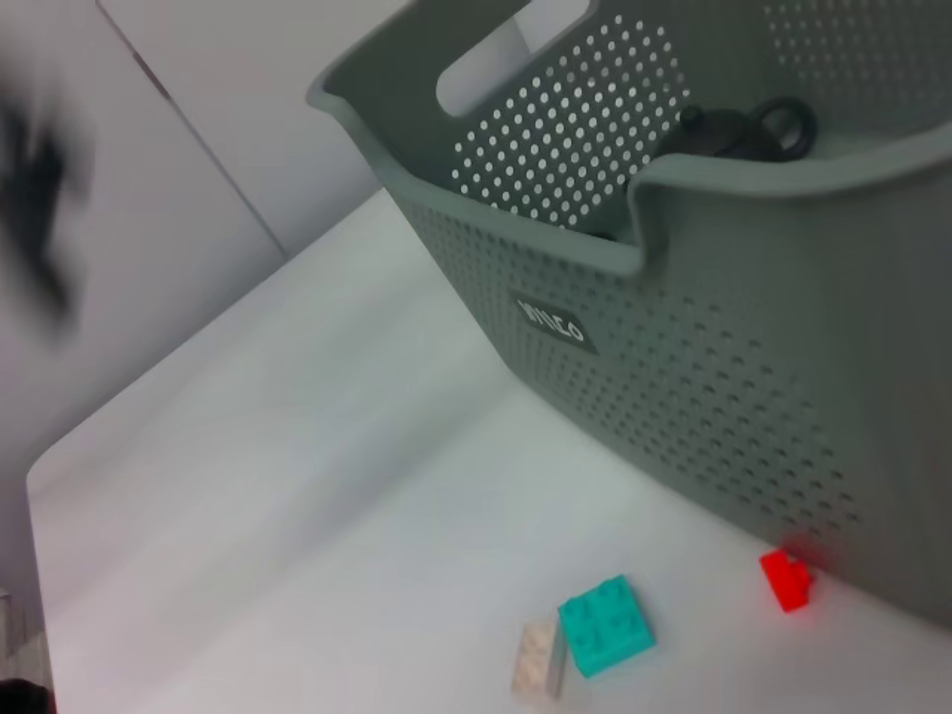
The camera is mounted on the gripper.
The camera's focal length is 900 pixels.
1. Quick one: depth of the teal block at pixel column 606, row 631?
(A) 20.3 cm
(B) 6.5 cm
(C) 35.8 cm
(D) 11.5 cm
C
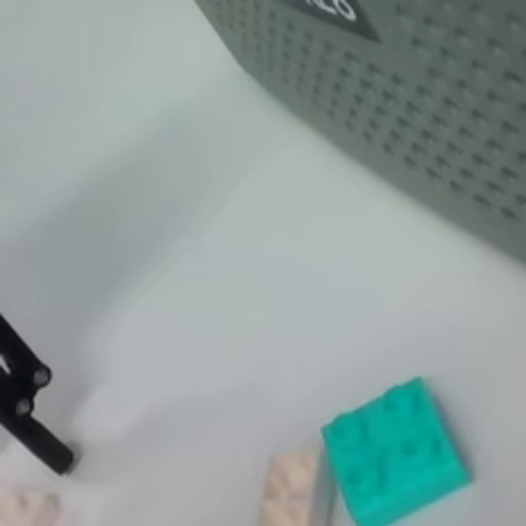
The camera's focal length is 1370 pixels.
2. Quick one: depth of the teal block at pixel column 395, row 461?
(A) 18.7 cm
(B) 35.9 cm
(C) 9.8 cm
B
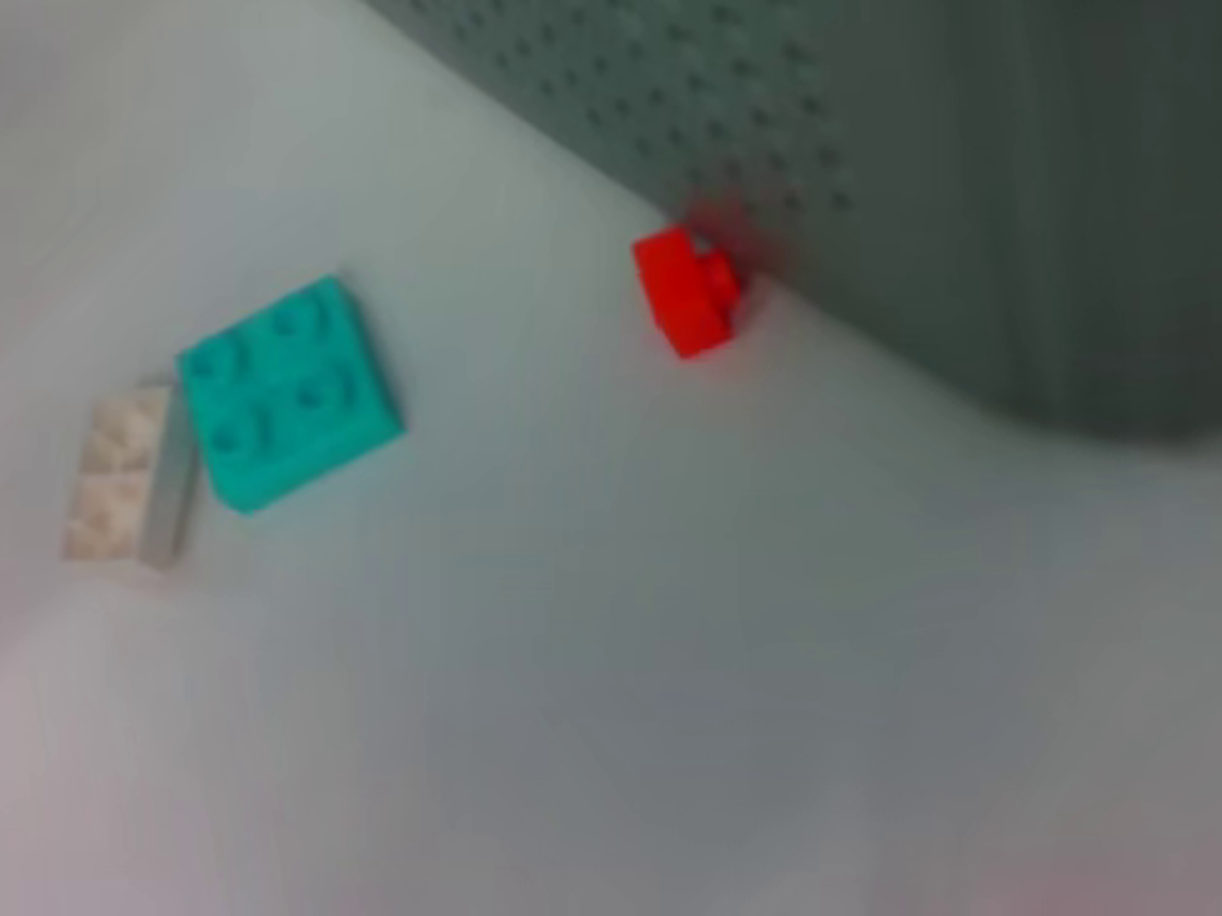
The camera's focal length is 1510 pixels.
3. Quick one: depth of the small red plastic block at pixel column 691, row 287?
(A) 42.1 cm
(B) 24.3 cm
B
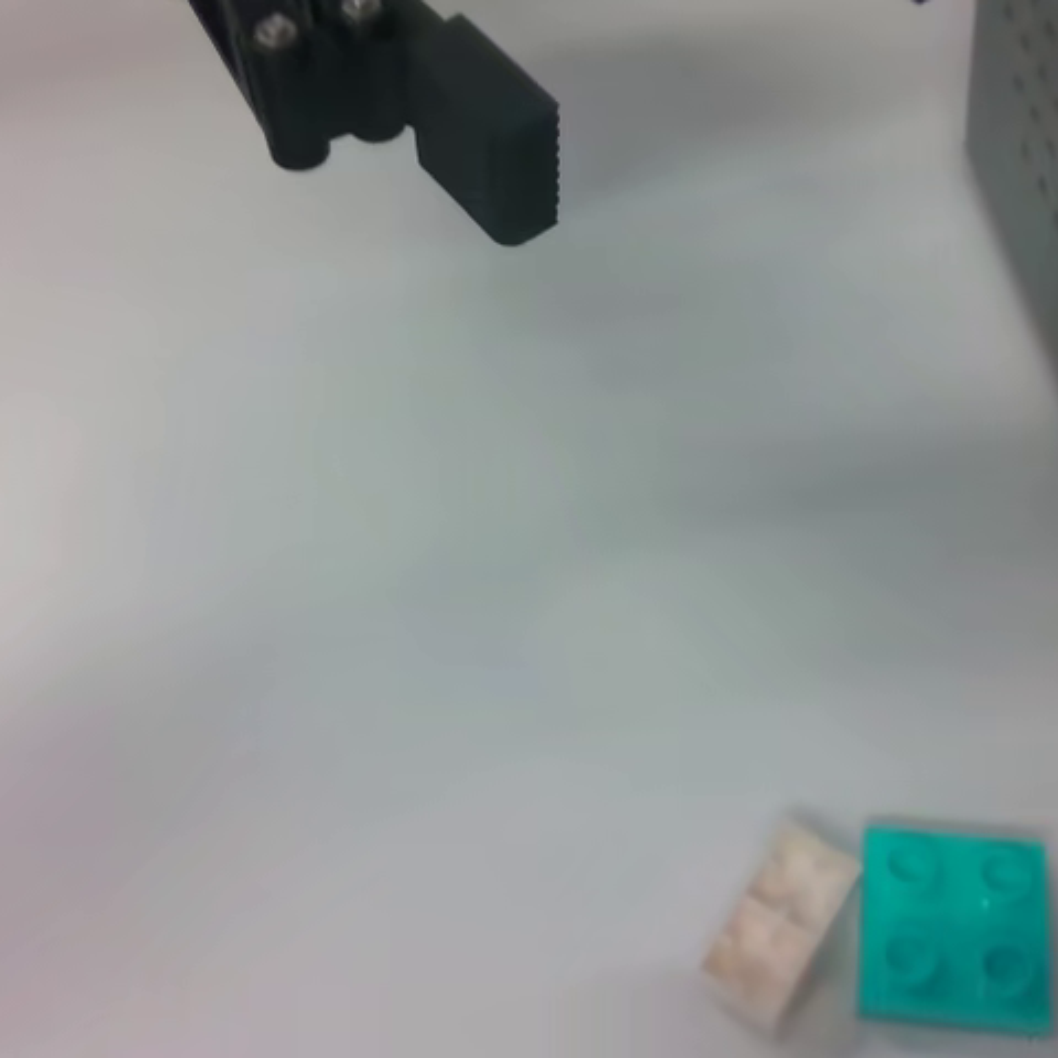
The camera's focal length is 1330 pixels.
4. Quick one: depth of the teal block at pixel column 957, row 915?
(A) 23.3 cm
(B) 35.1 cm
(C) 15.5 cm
A
